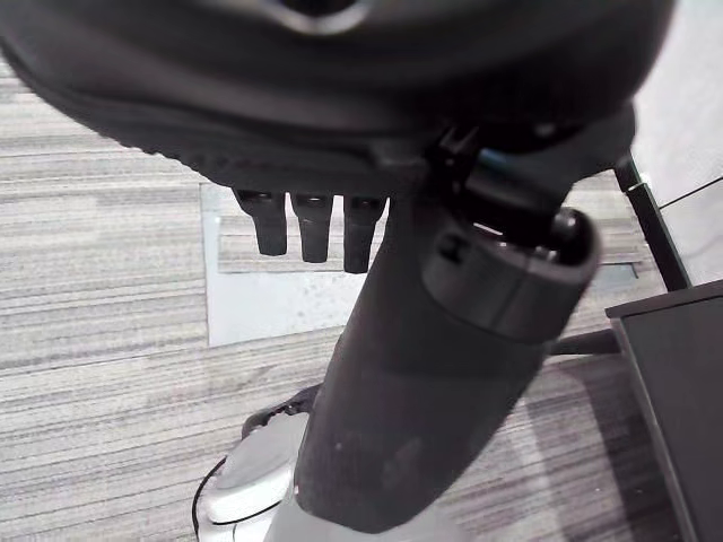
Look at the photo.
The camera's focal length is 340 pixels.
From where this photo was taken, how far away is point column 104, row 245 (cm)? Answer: About 61.1 centimeters.
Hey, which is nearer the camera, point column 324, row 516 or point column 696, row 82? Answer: Point column 324, row 516.
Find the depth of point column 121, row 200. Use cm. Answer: About 64.4 centimeters.
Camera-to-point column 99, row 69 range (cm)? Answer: About 4.8 centimeters.
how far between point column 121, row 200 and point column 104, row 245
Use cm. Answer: About 9.6 centimeters.
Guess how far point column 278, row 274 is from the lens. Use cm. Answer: About 66.7 centimeters.
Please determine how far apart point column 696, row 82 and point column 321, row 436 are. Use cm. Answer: About 112.3 centimeters.
